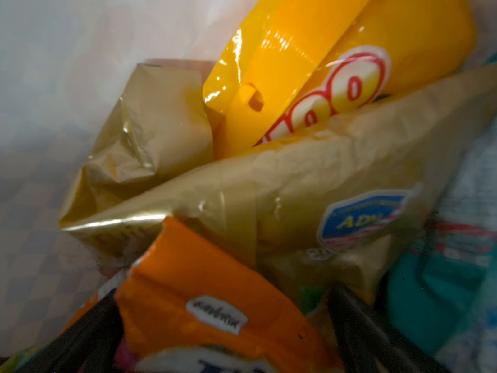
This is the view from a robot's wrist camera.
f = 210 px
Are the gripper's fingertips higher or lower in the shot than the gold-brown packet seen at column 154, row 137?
The gripper's fingertips are lower in the shot.
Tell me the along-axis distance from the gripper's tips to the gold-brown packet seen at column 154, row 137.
Something like 17 mm.
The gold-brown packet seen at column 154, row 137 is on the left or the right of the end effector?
Easy: left.
